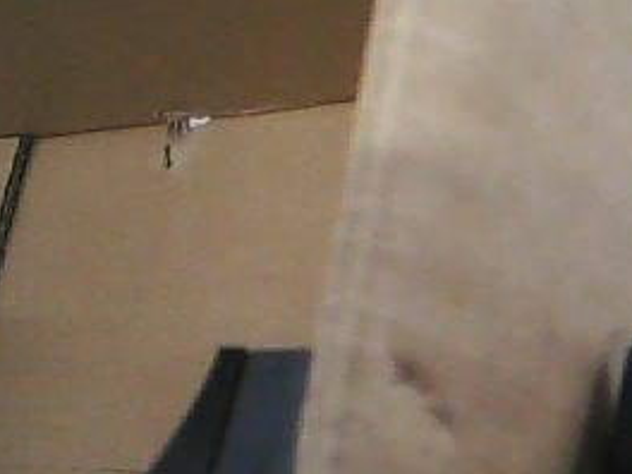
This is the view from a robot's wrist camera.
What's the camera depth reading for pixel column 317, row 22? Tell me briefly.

It's 0.342 meters away.

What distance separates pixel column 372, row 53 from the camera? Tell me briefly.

0.089 meters, roughly.

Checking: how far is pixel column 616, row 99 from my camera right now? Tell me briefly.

It's 0.117 meters away.

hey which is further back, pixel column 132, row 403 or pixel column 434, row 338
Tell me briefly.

Pixel column 132, row 403 lies farther out.

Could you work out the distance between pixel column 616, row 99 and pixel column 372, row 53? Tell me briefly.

Straight line: 0.038 meters.

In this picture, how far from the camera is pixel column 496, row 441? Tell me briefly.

It's about 0.093 meters away.

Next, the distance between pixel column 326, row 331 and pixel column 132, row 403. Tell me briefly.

It's about 0.318 meters.

